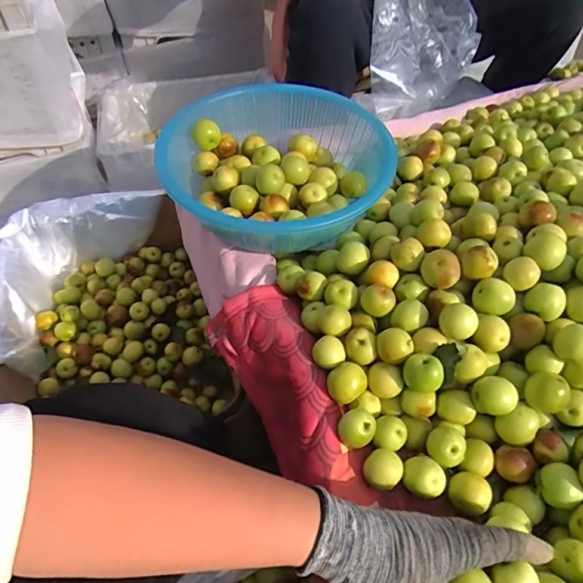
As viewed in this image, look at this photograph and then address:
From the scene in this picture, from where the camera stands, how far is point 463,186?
57.7 cm

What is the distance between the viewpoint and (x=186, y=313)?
87.2 cm

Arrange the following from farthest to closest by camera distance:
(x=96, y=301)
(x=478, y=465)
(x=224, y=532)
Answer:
(x=96, y=301) > (x=478, y=465) > (x=224, y=532)

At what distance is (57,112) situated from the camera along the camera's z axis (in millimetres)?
925

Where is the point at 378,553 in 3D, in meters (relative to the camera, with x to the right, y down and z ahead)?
(0.056, 0.170, 0.295)

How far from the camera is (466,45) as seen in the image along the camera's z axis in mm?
826

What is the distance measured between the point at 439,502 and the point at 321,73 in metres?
0.746

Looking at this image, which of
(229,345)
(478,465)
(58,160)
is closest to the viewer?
(478,465)

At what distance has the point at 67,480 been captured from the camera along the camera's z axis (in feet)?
0.831

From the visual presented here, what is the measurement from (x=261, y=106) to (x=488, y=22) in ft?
2.371

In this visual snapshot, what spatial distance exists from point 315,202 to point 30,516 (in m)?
0.390

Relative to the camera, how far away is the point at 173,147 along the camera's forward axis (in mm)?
551

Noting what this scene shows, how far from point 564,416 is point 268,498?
27.7 cm

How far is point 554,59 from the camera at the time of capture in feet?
3.287

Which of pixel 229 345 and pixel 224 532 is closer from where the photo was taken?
pixel 224 532

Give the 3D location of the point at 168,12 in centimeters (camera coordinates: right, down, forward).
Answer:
(-31.8, -71.9, 117.2)

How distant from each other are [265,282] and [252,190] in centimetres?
10.8

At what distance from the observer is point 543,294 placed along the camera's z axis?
42.0 centimetres

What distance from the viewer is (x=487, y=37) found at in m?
1.042

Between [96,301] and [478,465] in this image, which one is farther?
[96,301]

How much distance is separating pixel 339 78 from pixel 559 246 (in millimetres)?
585

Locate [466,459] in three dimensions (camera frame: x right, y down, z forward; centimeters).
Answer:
(15.5, 14.9, 40.3)

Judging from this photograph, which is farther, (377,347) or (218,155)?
(218,155)
